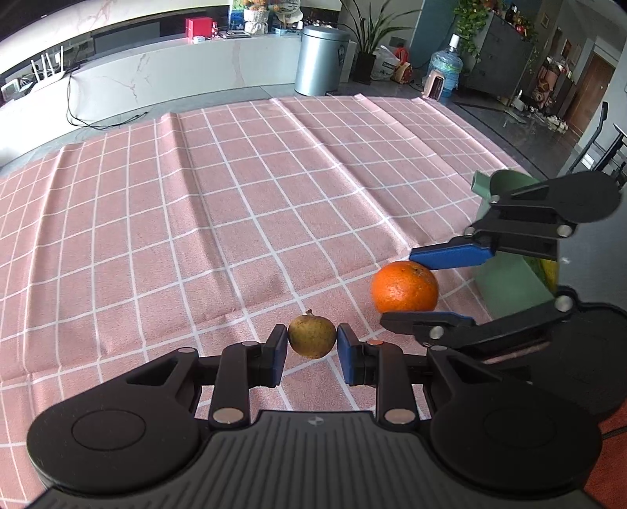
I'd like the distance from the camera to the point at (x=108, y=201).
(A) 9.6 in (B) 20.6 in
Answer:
(A)
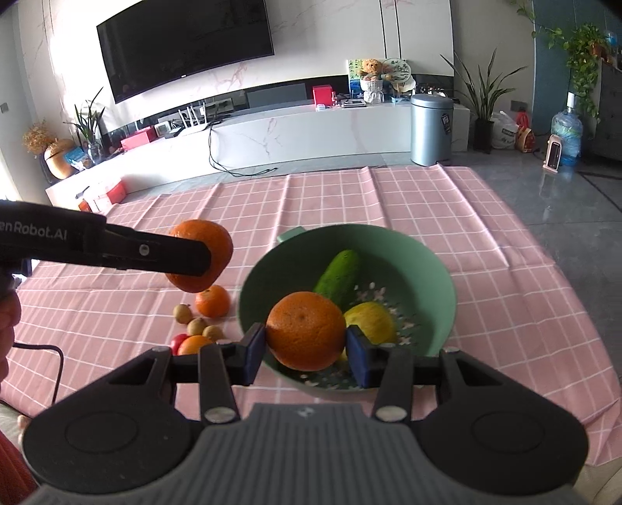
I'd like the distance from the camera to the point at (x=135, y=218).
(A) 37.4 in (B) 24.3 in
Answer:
(B)
